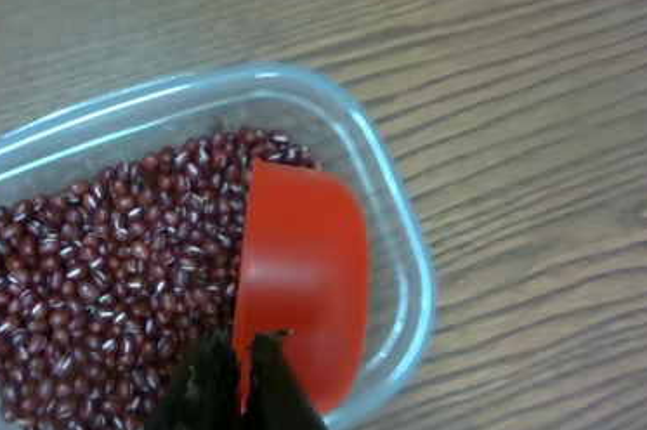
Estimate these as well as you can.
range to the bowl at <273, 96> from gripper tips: 4.3 in
